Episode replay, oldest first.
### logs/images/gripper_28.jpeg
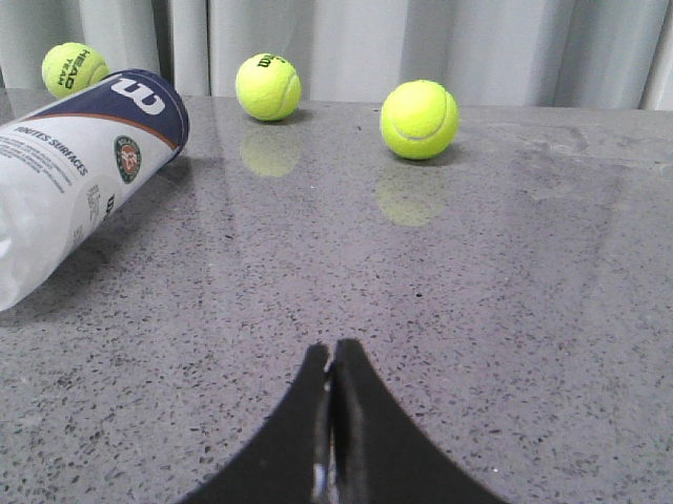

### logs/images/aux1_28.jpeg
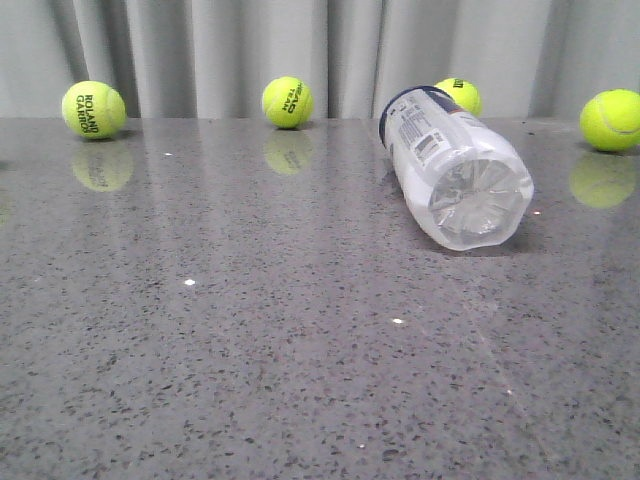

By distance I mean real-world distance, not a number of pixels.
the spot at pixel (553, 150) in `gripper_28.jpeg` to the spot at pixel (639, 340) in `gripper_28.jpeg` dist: 11 inches.
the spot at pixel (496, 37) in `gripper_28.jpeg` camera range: 24 inches.
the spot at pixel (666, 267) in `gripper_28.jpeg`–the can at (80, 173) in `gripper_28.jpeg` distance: 13 inches.
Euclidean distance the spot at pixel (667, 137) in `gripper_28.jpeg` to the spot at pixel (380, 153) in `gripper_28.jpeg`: 12 inches.
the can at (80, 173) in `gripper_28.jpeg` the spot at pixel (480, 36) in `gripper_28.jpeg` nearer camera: The can at (80, 173) in `gripper_28.jpeg`.
